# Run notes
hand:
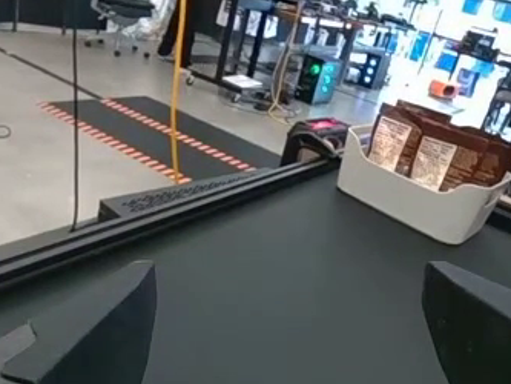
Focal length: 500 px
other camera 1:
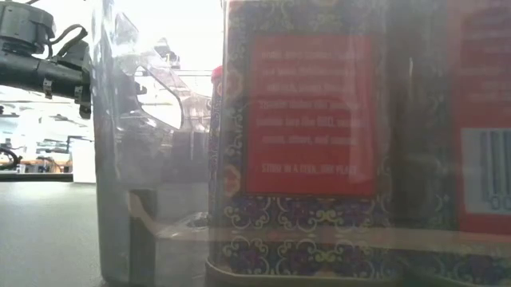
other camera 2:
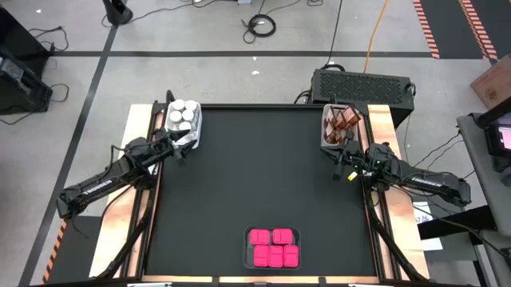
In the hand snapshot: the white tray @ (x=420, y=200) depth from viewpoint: 60.0 centimeters
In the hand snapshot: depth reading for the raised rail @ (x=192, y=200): 50.5 centimeters
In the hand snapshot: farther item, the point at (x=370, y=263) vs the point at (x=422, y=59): the point at (x=422, y=59)
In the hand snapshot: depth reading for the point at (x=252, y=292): 40.8 centimeters
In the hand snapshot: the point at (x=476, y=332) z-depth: 8.5 centimeters
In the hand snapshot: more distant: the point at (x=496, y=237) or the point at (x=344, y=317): the point at (x=496, y=237)
